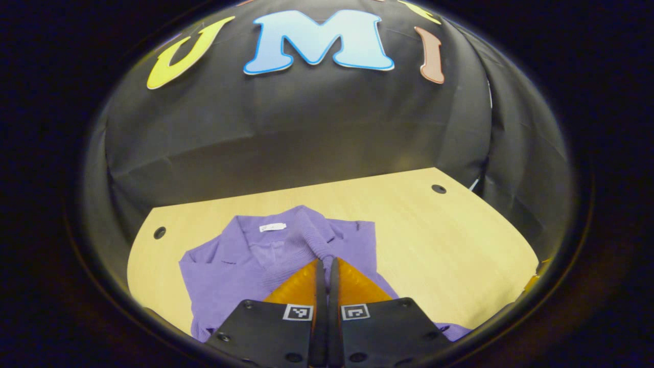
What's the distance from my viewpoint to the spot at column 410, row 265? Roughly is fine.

approximately 23cm

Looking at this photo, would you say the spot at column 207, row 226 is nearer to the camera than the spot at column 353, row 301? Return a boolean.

false

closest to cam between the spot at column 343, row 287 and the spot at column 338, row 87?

the spot at column 343, row 287

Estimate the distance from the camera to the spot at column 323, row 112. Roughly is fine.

approximately 36cm

